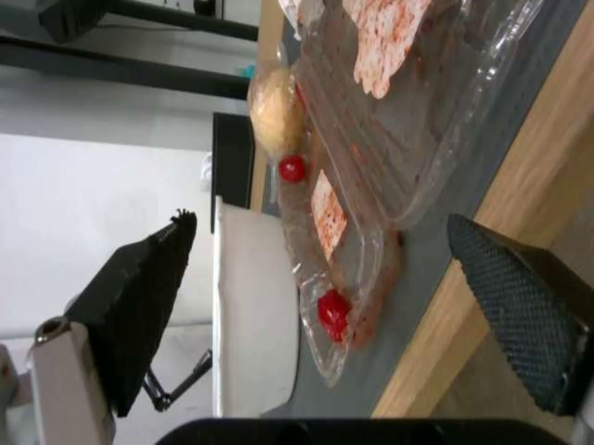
Q: Which one is closer to the lens, the point at (137, 287) or the tray near (371, 186), in this image?
A: The point at (137, 287).
Q: Please report the distance between the lens and the point at (158, 422). (Unit: millimetres)
A: About 1208 mm.
Q: What is the true 3D distance from the point at (537, 219) to the tray near (371, 186), in millimetres?
A: About 95 mm.
Q: Tell me the distance from the camera to the point at (475, 206). (Unit: millimetres)
A: About 136 mm.
Q: Depth to the point at (537, 219), please. (Unit: millimetres)
A: About 119 mm.
Q: Report the point-to-point distance between the point at (300, 124) and the point at (158, 422). (Unit: millimetres)
A: About 1250 mm.
Q: The point at (378, 21) or the point at (300, 124): which one is nearer the camera?
A: The point at (378, 21).
Q: If I drew a straight line from the point at (378, 21) to the point at (101, 55), how long would it be, in millimetres?
A: About 864 mm.
